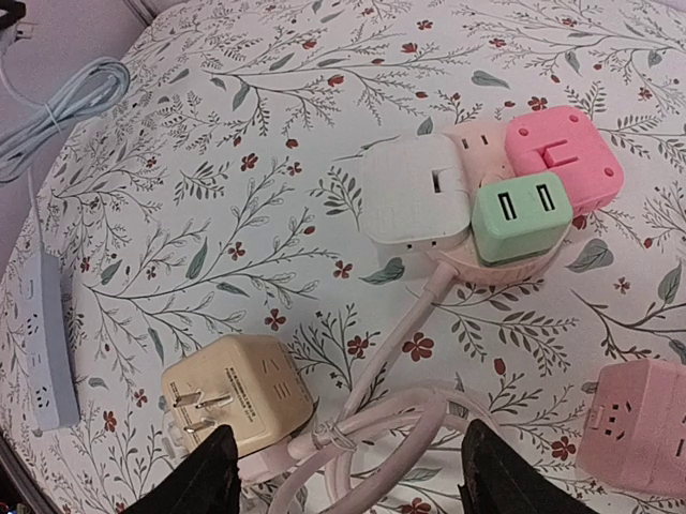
Where along the depth axis is the spot at (128,467), counting from the camera? Tell me briefly.
=> Close to 0.220 meters.
Of the two, the beige cube adapter at pixel (237,412) and the spot at (169,42), which is closest to the camera? Answer in a sentence.
=> That's the beige cube adapter at pixel (237,412).
the depth at the spot at (453,225)? Tell me briefly.
=> Depth: 0.173 meters.
So which is further, the spot at (453,322) or the spot at (273,434)? Answer in a sentence.
=> The spot at (453,322) sits farther back.
Please determine how far apart the spot at (169,42) and the beige cube adapter at pixel (237,412) are. Tell me briefly.
=> Around 0.525 meters, point to point.
